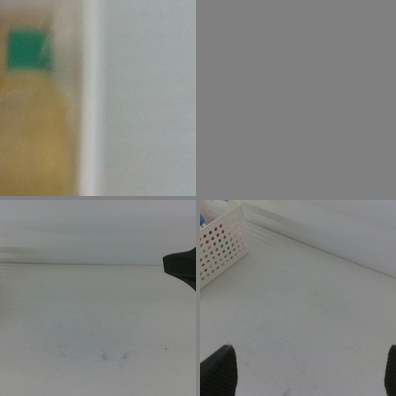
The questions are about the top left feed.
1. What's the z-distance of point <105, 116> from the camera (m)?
I'd say 0.401m.
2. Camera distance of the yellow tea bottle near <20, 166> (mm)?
About 290mm.
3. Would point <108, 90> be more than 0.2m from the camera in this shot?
yes
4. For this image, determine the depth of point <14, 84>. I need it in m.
Somewhere near 0.308m.
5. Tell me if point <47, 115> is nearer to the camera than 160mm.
no
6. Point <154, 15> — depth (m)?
Its depth is about 0.422m.
